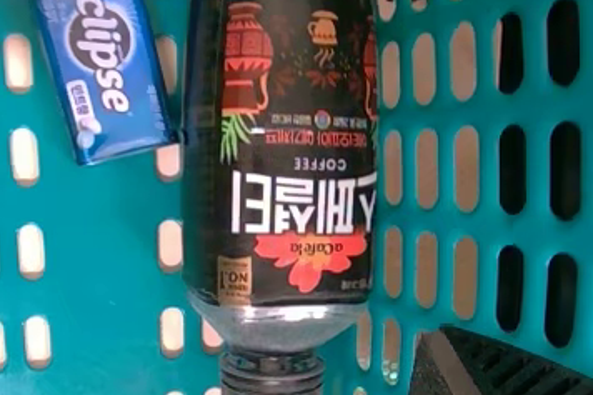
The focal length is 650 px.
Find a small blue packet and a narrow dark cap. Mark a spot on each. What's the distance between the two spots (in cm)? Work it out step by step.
Small blue packet: pixel (99, 47), depth ≈ 22.3 cm
Narrow dark cap: pixel (270, 389), depth ≈ 23.4 cm
Gap across the image ≈ 13.3 cm
Depth gap = 23.4 - 22.3 = 1.1 cm
Distance = √(gap across the image² + depth gap²) = √(13.3² + 1.1²) = 13.3 cm
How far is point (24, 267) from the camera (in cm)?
25.8
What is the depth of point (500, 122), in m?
0.18
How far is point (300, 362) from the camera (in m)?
0.24
